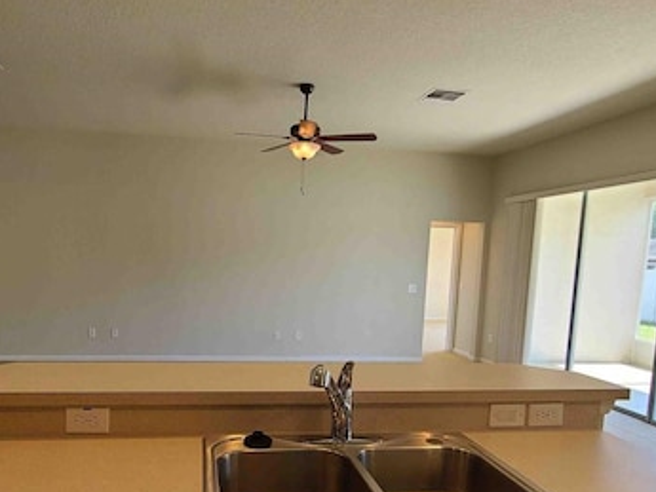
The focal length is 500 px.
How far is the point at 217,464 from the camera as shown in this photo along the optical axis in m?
1.20

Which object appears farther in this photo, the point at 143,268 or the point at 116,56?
the point at 143,268

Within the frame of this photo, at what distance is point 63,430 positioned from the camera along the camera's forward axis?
1262 mm

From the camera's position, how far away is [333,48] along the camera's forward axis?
365 cm

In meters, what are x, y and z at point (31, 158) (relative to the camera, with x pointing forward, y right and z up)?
(5.65, -3.49, 1.01)

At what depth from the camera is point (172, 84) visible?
4248 mm

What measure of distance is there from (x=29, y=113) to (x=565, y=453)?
18.1 feet

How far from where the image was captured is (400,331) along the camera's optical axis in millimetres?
6893

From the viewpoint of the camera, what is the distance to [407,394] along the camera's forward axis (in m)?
1.51

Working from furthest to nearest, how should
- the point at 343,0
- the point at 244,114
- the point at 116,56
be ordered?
the point at 244,114, the point at 116,56, the point at 343,0

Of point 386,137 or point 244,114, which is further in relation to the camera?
point 386,137

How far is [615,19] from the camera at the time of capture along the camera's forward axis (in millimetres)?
3388

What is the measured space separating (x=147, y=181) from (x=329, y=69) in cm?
299

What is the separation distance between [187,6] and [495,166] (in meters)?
5.23

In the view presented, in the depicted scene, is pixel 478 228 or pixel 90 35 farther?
pixel 478 228

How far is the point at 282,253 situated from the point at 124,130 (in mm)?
2362

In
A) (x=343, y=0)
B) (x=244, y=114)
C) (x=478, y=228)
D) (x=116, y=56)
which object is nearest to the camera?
(x=343, y=0)

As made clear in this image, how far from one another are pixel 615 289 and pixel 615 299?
12cm

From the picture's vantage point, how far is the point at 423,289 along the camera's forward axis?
6954 millimetres

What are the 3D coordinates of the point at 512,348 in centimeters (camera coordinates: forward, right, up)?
(669, 227, -136)

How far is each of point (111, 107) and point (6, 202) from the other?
197cm

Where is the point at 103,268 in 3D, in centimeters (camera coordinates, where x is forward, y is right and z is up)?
(583, -276, -29)

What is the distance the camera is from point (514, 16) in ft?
10.8
